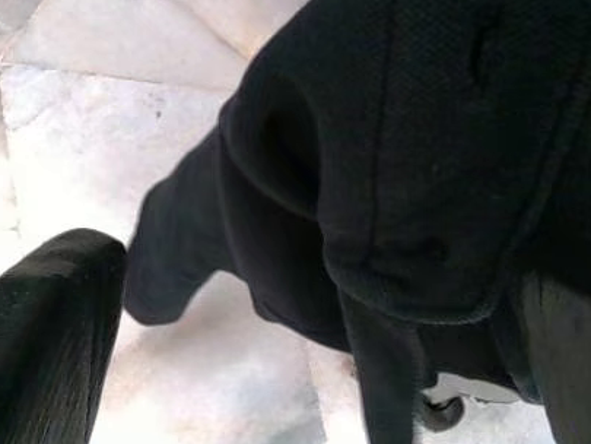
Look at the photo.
1. Let me know the depth of the spot at 349,56.
82 mm.
2. How far back from the lens is the spot at 498,121?
80 mm.
3. I'd like the distance from the camera to the spot at 261,123.
101 mm.
